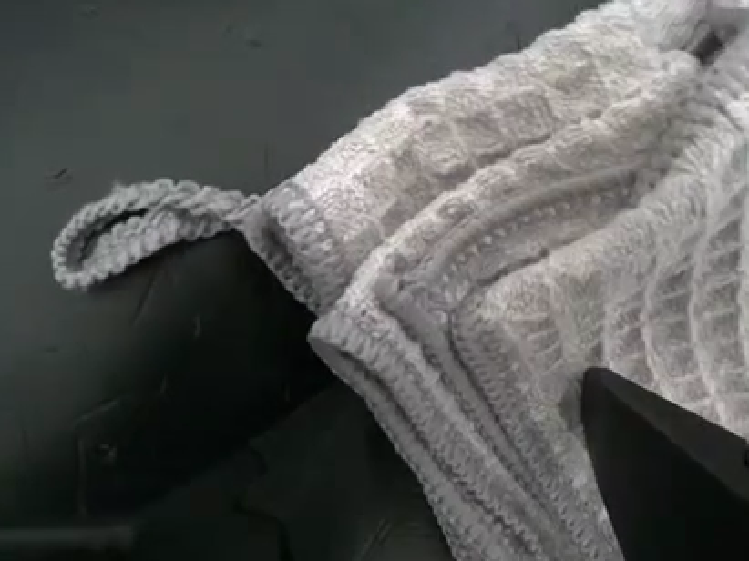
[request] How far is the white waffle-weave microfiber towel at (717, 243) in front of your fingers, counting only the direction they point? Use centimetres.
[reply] 1.6 cm
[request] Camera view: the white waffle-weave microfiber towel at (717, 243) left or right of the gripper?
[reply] Right
